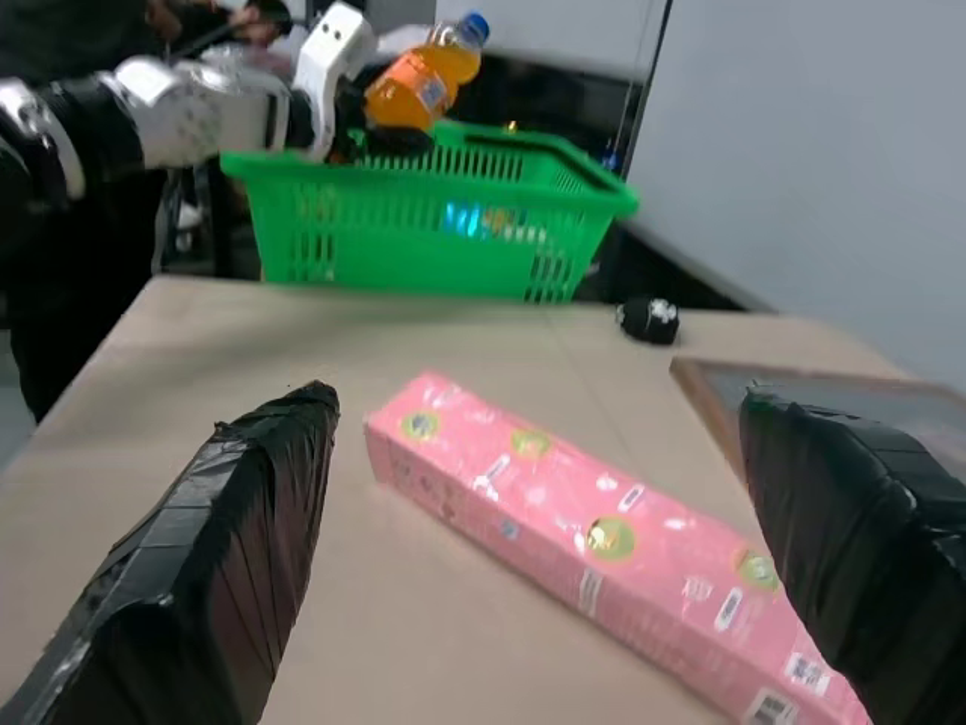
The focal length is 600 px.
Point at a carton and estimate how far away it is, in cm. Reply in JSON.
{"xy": [658, 573], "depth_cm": 26.2}
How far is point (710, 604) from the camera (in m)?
0.25
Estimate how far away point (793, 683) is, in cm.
22.2
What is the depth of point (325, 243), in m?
0.58
